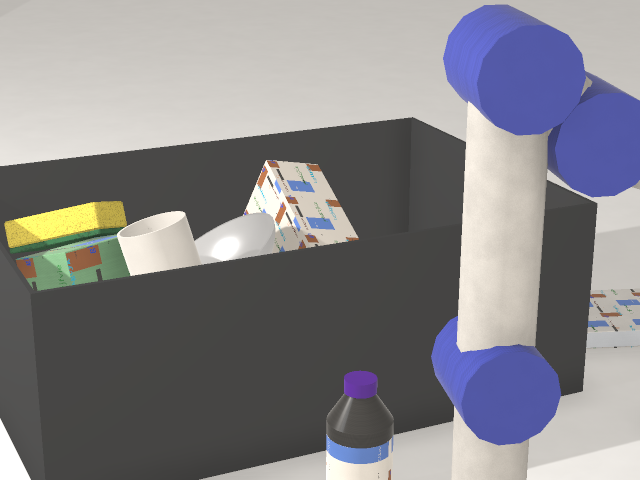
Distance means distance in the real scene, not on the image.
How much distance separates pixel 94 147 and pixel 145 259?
3.625ft

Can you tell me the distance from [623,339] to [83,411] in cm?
68.5

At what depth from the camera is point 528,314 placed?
0.98 metres

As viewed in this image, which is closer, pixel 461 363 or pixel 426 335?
pixel 461 363

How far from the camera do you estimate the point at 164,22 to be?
3.56 metres

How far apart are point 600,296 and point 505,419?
0.68m

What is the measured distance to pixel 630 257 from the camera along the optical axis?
1826mm

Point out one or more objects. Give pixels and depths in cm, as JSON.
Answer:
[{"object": "bottle", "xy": [359, 432], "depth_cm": 113.9}]

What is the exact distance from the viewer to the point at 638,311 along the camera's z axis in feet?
5.20

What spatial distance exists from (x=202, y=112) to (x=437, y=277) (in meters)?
1.39

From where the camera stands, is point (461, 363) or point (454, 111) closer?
point (461, 363)

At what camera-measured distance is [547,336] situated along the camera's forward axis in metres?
1.38

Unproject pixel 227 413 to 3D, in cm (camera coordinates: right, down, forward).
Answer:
(-8.9, 16.7, 123.8)

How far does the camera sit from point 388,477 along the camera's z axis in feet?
3.83

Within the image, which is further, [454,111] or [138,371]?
[454,111]

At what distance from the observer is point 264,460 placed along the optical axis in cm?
127.3

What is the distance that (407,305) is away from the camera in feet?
4.23

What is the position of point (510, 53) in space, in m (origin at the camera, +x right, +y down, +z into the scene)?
(0.132, -0.129, 0.891)
